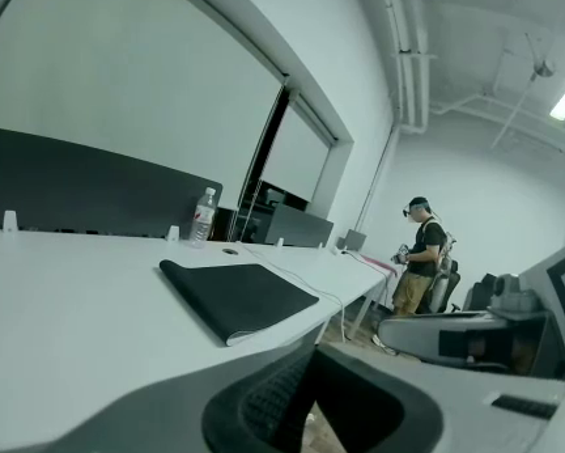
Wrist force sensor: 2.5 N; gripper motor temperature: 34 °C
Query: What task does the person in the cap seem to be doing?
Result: Handling a device while standing
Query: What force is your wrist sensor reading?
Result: My wrist force sensor is reading 2.5 N.
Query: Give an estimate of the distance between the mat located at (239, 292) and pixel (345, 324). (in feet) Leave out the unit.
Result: 6.4
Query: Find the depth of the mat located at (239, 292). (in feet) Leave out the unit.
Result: 1.6
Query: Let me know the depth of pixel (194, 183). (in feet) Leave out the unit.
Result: 2.3
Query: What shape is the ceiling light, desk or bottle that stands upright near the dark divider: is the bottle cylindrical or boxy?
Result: The bottle is roughly cylindrical, narrowing towards its cap.
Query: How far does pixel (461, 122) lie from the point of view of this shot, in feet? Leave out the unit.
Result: 7.4
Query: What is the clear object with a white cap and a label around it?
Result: It is a plastic bottle.
